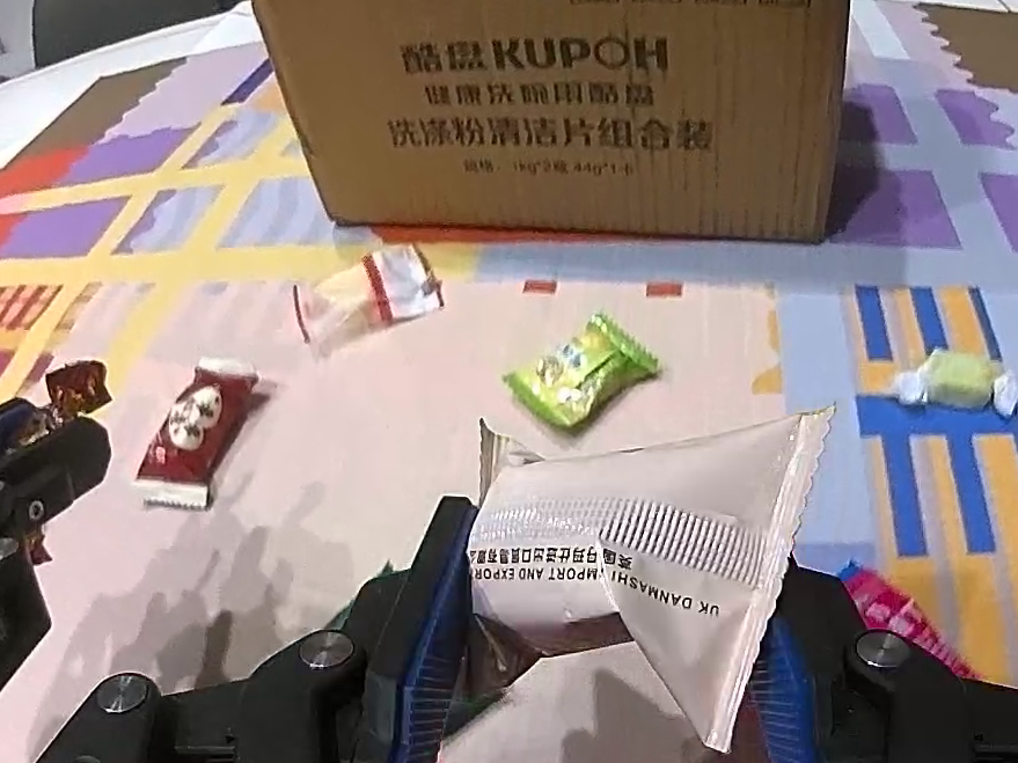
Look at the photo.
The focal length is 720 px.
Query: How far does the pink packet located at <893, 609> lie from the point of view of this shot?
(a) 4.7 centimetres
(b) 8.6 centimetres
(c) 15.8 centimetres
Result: c
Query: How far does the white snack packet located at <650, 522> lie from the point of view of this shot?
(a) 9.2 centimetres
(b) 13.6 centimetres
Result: a
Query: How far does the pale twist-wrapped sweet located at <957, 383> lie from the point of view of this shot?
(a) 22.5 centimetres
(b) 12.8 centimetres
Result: a
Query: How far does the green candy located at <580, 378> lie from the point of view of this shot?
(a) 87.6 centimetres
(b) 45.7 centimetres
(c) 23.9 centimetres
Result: c
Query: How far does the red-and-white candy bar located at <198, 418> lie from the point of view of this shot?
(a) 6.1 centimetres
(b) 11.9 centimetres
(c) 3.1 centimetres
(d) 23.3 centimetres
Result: d
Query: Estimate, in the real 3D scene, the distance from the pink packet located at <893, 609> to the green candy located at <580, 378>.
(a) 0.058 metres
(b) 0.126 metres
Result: b
